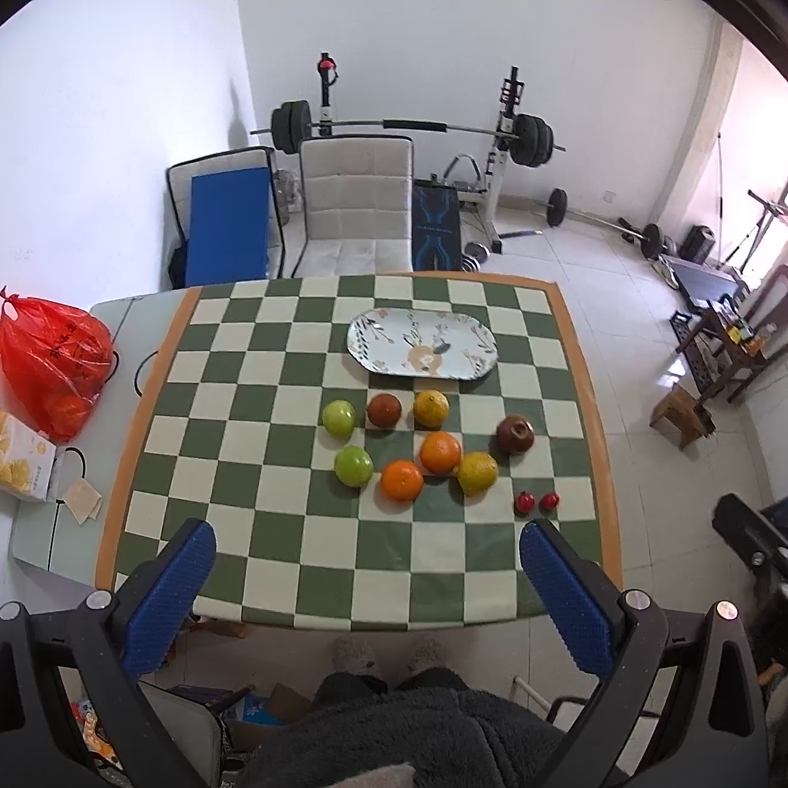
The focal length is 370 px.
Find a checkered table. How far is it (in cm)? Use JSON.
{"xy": [267, 545], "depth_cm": 52.3}
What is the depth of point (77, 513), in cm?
53.2
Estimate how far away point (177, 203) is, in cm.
113.8
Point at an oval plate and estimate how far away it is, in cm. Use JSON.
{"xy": [422, 344], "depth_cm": 69.1}
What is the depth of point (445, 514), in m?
0.54
